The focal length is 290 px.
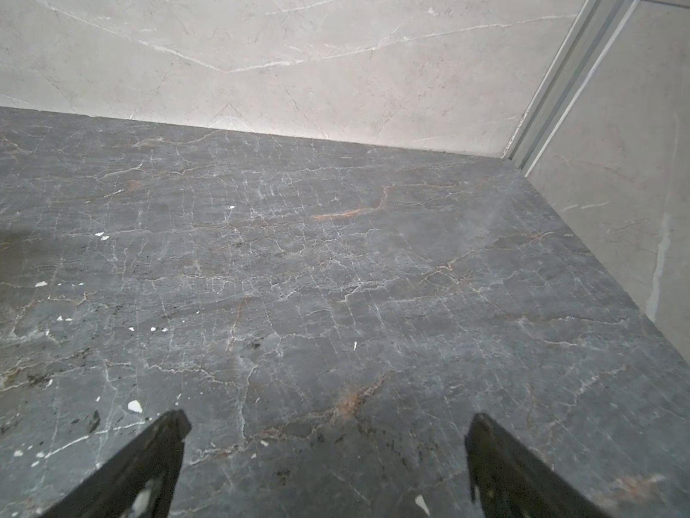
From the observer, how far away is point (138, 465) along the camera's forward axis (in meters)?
0.07

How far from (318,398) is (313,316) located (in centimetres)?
5.4

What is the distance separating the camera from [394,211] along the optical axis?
30.9cm

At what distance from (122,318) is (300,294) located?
118mm

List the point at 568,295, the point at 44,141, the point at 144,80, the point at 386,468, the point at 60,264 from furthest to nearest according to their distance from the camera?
1. the point at 144,80
2. the point at 44,141
3. the point at 568,295
4. the point at 60,264
5. the point at 386,468

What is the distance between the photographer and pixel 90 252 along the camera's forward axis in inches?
8.46

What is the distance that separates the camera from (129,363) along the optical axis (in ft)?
0.55

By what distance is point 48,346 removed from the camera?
16.6 cm

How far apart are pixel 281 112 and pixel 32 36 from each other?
0.29m

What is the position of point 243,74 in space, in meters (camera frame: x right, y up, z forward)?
(-0.129, 0.219, 0.360)

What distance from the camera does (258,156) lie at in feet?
1.14

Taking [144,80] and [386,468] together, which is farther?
[144,80]

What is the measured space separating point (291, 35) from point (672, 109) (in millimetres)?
400

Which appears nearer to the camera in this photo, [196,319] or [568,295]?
[196,319]

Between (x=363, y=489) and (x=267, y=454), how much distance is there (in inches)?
2.03

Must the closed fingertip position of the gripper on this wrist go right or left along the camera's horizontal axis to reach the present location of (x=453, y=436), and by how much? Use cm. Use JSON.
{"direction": "right", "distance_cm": 6.8}

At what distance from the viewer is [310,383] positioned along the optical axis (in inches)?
6.97

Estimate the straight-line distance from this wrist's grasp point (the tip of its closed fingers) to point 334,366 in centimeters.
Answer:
9.3

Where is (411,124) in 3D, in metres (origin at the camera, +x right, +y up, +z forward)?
(0.093, 0.178, 0.416)

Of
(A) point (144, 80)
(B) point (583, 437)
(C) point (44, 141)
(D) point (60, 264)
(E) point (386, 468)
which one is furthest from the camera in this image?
(A) point (144, 80)

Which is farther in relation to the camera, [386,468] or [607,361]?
[607,361]

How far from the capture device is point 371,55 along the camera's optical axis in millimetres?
361

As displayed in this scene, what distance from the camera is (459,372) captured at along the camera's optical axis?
0.20 metres

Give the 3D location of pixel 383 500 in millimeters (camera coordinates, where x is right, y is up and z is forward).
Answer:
(19, -112, 145)

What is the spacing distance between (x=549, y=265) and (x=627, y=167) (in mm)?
154

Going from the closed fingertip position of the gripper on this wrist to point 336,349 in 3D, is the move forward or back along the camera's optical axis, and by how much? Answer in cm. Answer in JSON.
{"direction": "forward", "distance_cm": 10.0}

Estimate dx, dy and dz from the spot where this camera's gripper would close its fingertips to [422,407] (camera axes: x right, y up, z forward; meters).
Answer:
(0.053, -0.035, 0.084)
